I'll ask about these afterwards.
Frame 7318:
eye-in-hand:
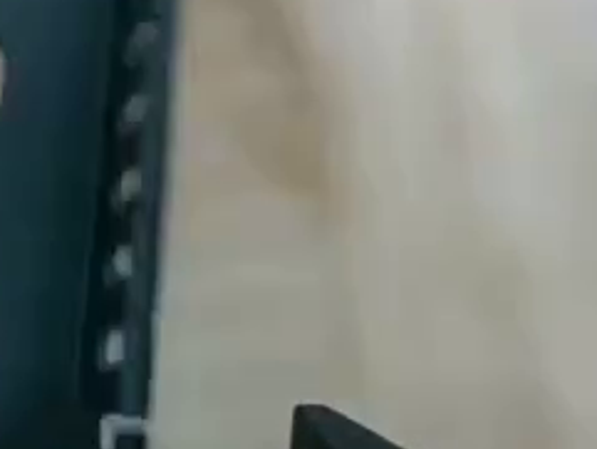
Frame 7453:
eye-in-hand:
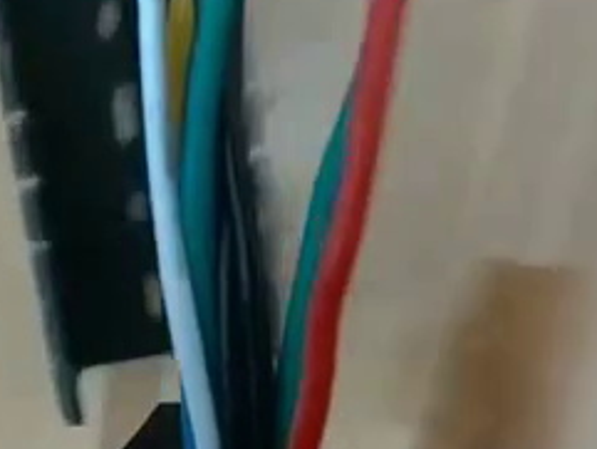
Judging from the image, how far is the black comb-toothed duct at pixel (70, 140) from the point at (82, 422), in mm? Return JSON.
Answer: {"answer_mm": 83}
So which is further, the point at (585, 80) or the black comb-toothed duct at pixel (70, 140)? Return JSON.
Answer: {"answer": "point at (585, 80)"}
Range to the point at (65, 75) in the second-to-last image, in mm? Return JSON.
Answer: {"answer_mm": 157}
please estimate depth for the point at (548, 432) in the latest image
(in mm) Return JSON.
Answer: {"answer_mm": 267}
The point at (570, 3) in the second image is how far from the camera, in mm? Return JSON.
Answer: {"answer_mm": 251}
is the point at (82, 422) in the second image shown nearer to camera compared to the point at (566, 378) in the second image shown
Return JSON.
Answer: {"answer": true}
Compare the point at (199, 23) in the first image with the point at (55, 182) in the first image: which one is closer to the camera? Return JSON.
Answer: {"answer": "point at (55, 182) in the first image"}
